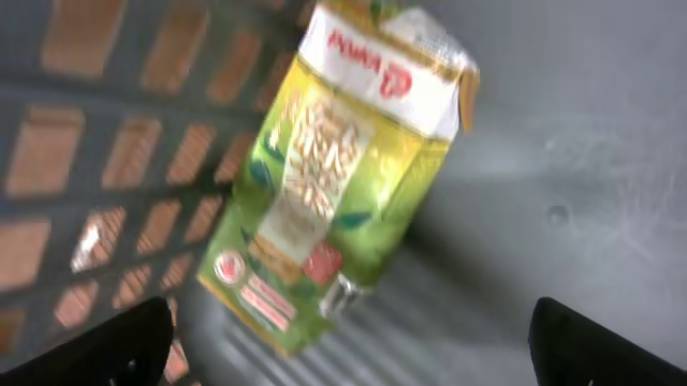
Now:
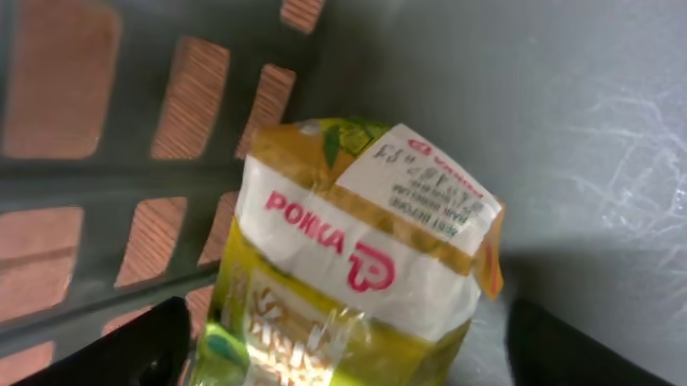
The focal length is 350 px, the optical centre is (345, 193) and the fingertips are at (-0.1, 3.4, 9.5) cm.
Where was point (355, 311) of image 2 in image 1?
[381, 111]
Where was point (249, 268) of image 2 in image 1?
[305, 90]
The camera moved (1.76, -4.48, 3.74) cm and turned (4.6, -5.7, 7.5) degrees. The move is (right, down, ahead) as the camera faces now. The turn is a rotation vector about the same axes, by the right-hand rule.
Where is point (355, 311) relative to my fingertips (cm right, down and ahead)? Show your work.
Match in image 1: (381, 111)
Lens distortion: small
With the camera's turn undone = (381, 111) rotated by (-4.6, 5.7, -7.5) degrees = (406, 133)
Shift in y = 133 − 311 = -178 px
Pixels from centre = 133 − 193 = -60 px
Depth = (focal length × move down − pixels from centre × move ahead) ÷ shift = (350 × (-4.48) − (-60) × 3.74) ÷ (-178) = (-1568 − (-224.4)) ÷ (-178) = -1343.6 ÷ (-178) = 7.5 cm
Right of the camera = (x − centre x) × depth ÷ focal length = (355 − 345) × 7.5 ÷ 350 = 0.2 cm
Down from the camera = (y − centre y) × depth ÷ focal length = (311 − 193) × 7.5 ÷ 350 = 2.5 cm
Offset = (right, down, depth) − fingertips = (0.2, 2.5, 7.5) − (-0.1, 3.4, 9.5) = (0.3, -0.9, -2.0) cm
Between the fingers? maybe
